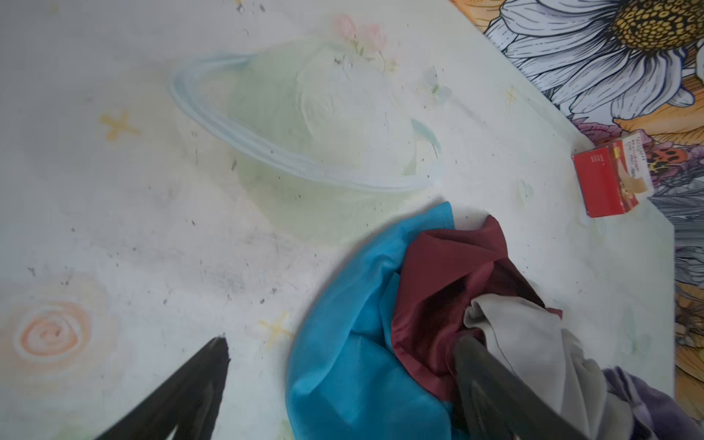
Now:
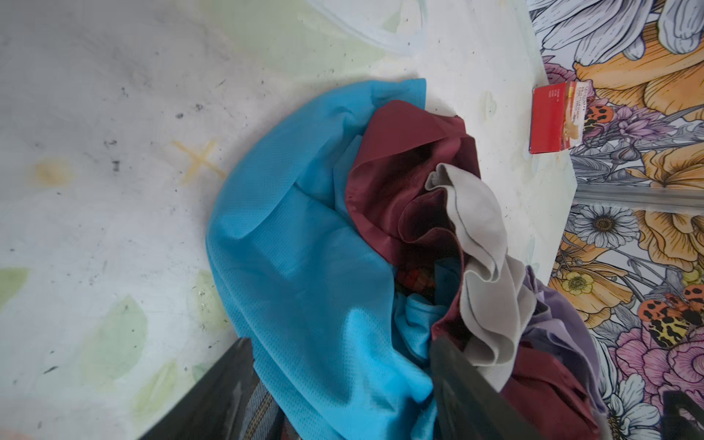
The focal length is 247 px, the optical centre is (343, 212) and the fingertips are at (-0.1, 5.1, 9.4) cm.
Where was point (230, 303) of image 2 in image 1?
out of view
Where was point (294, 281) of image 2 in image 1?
[357, 427]
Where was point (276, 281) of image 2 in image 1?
[342, 429]
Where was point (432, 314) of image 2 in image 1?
out of view
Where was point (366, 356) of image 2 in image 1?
out of view
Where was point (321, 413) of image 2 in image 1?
out of view
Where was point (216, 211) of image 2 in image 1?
[290, 369]
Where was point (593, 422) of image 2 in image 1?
out of view
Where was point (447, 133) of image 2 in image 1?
[477, 262]
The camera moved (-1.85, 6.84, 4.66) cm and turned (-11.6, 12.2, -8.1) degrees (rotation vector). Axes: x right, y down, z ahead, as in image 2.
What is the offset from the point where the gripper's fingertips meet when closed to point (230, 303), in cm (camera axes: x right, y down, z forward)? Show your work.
Match in image 1: out of view, so can't triangulate
Estimated depth ≈ 14.8 cm
Right of the camera ≈ -6.8 cm
Down from the camera ≈ 5.1 cm
From the fingertips = (right, down, depth) - fingertips = (-6.8, 5.1, 14.8) - (-0.1, 5.1, 9.4) = (-6.7, 0.0, 5.4) cm
Between the fingers? no
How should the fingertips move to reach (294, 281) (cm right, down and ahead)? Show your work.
Match in image 1: (357, 427)
Lens distortion: small, but non-square pixels can throw off triangulation
Estimated depth ≈ 16.4 cm
Right of the camera ≈ -3.2 cm
Down from the camera ≈ 4.3 cm
From the fingertips = (right, down, depth) - fingertips = (-3.2, 4.3, 16.4) - (-0.1, 5.1, 9.4) = (-3.1, -0.8, 7.0) cm
Between the fingers? no
